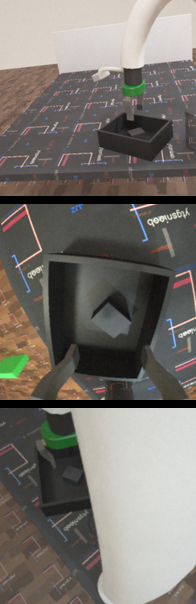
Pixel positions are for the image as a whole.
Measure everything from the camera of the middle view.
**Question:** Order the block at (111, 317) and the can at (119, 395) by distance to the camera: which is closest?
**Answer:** Pretty sure it's the block.

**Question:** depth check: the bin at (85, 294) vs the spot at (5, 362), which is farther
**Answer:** The spot at (5, 362) sits farther back.

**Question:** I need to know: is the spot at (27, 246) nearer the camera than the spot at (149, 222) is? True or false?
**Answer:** False.

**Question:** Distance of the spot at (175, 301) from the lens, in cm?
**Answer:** 22.0 centimeters or so.

